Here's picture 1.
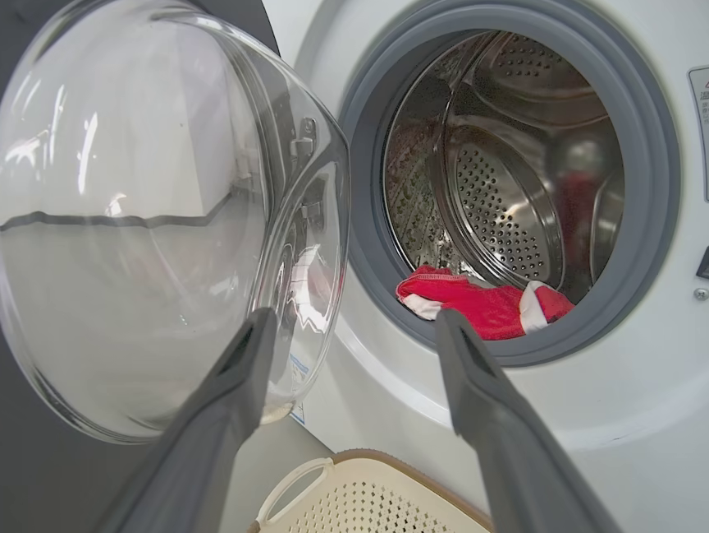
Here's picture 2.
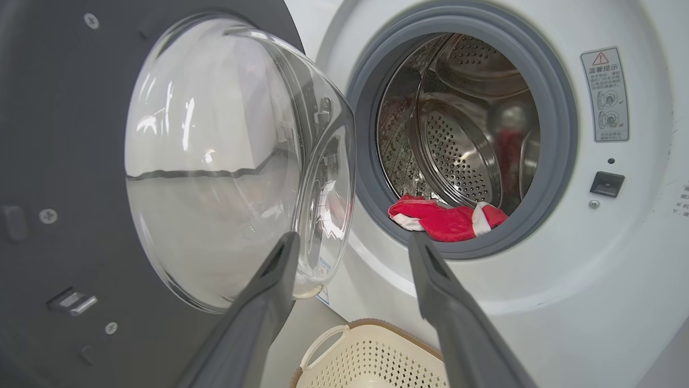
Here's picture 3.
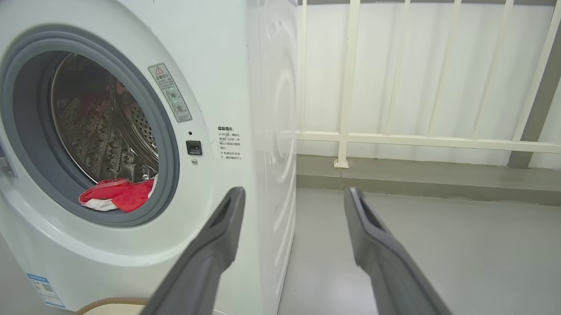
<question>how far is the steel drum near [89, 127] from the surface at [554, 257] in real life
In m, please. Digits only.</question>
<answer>1.363</answer>
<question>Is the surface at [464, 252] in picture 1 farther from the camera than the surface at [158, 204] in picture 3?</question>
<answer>Yes</answer>
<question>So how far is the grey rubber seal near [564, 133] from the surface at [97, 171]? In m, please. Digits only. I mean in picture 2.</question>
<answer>0.365</answer>
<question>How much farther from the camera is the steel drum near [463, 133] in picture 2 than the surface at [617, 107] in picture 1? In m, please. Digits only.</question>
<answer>0.422</answer>
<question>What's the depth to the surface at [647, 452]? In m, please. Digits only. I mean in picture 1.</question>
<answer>0.295</answer>
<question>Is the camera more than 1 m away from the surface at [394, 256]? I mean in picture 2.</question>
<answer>No</answer>
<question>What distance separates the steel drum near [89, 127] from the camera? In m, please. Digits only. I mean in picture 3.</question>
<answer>0.626</answer>
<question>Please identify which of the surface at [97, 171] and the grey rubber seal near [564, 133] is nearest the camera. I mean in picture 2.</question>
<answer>surface at [97, 171]</answer>
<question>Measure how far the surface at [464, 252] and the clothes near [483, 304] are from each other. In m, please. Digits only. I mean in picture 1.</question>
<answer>0.318</answer>
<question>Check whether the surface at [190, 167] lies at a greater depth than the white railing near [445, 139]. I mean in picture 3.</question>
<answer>No</answer>
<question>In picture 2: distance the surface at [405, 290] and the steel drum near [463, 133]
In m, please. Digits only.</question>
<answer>0.427</answer>
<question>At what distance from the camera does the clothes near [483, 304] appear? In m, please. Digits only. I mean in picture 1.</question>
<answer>0.434</answer>
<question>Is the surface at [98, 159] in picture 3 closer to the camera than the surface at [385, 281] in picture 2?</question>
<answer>No</answer>
